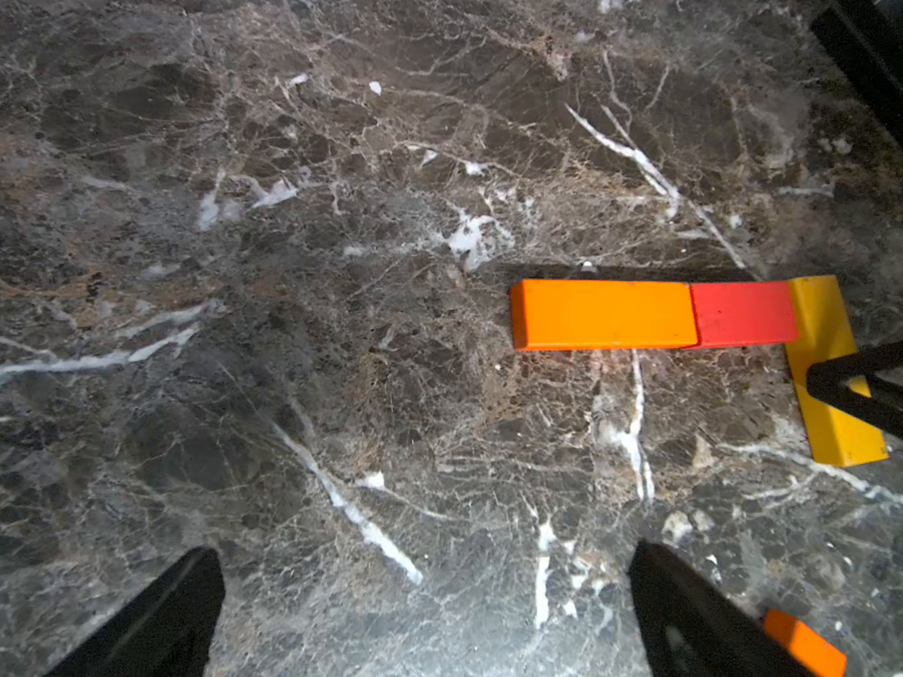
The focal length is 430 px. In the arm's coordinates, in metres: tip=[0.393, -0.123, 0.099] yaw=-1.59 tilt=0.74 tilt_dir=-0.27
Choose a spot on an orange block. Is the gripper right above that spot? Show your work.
Orange block: pixel (566, 314)
Where the gripper would land: (376, 506)
Offset right in the image: about 0.083 m
Offset up in the image: about 0.076 m
Image right, in the arm's axes = (cos(yaw), sin(yaw)) = (cos(-1.59), sin(-1.59)) = (-0.019, -1.000)
Image up, in the arm's axes = (-sin(yaw), cos(yaw)) = (1.000, -0.019)
Move = offset right * image right + offset up * image up = 0.083 * (-0.019, -1.000) + 0.076 * (1.000, -0.019) = (0.074, -0.084) m
New position = tip + move = (0.393, -0.123) + (0.074, -0.084) = (0.467, -0.207) m
Length of the move = sqrt(0.074^2 + (-0.084)^2) = 0.112 m
Lined up (within 0.02 m)? 0.112 >= 0.02, so no
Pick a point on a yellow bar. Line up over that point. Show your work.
Yellow bar: pixel (844, 440)
Where the gripper would land: (376, 506)
Offset right in the image: about 0.232 m
Offset up in the image: about 0.023 m
Image right, in the arm's axes = (cos(yaw), sin(yaw)) = (cos(-1.59), sin(-1.59)) = (-0.019, -1.000)
Image up, in the arm's axes = (-sin(yaw), cos(yaw)) = (1.000, -0.019)
Move = offset right * image right + offset up * image up = 0.232 * (-0.019, -1.000) + 0.023 * (1.000, -0.019) = (0.019, -0.232) m
New position = tip + move = (0.393, -0.123) + (0.019, -0.232) = (0.412, -0.355) m
Length of the move = sqrt(0.019^2 + (-0.232)^2) = 0.233 m
Lined up already (within 0.02 m)? 0.233 >= 0.02, so no
